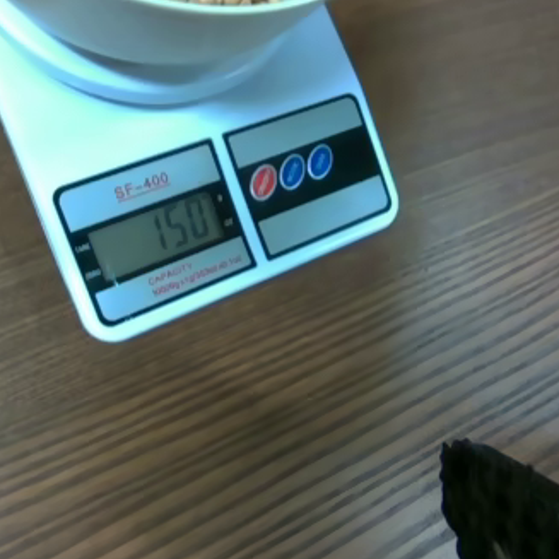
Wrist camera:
> Find the true width of the grey display located at <173, 228>. Round it. Write numbers in words.
Two centimetres
> Tell me how long the grey display located at <173, 228> is, end to end. Round it. Write numbers in words.
Five centimetres
> Next, the distance between the scale located at <207, 175> and the bowl located at <135, 28>. Round it. Write numbers in words.
Eight centimetres
